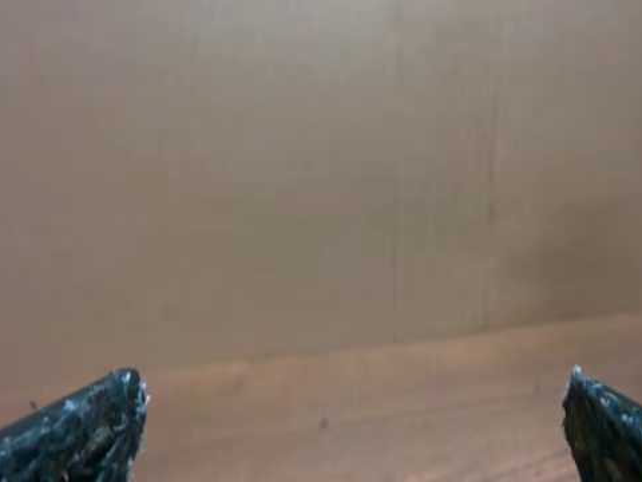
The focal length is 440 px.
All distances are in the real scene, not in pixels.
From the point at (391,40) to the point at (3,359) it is 66.6 cm.
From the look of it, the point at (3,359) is 62.3 cm from the camera.
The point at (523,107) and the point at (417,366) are 38.6 cm apart.
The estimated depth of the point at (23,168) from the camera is 56.4 cm.
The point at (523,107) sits 58.0 cm from the camera.
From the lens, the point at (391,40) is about 55.0 cm away.
